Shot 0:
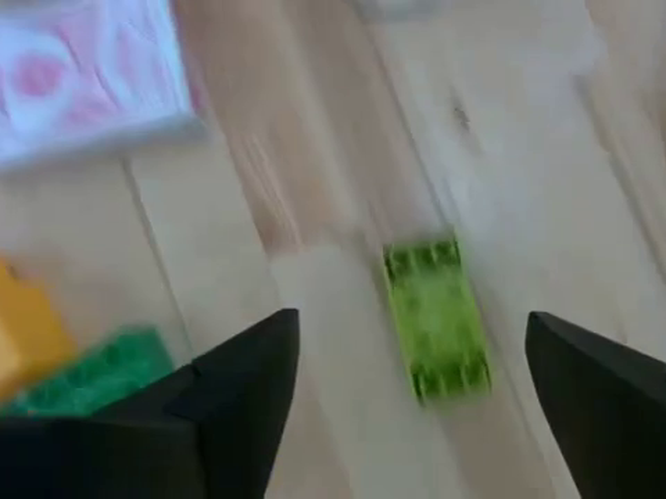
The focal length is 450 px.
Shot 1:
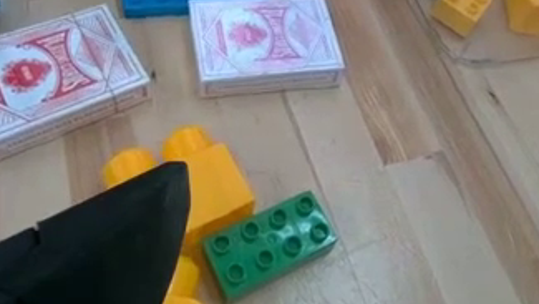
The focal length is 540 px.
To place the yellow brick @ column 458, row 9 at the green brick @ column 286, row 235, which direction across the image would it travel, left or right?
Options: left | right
left
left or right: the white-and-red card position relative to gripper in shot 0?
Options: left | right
left
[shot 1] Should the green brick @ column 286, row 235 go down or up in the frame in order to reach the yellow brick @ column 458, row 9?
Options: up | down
up
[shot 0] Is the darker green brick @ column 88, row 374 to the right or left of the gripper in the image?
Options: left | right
left
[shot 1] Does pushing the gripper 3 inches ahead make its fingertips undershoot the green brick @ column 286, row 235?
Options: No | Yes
Yes
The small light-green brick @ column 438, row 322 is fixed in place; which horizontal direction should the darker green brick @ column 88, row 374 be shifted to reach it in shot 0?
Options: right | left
right
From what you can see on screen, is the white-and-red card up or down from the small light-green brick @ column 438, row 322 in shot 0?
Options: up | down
up
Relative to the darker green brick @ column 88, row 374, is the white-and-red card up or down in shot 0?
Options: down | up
up
